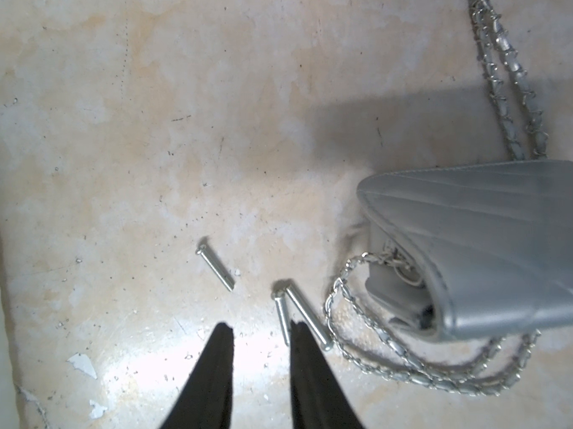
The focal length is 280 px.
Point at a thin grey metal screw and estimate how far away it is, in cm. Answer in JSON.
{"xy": [205, 250], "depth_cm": 17.9}
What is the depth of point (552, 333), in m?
0.18
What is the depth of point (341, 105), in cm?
17.6
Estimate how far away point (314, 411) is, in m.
0.06
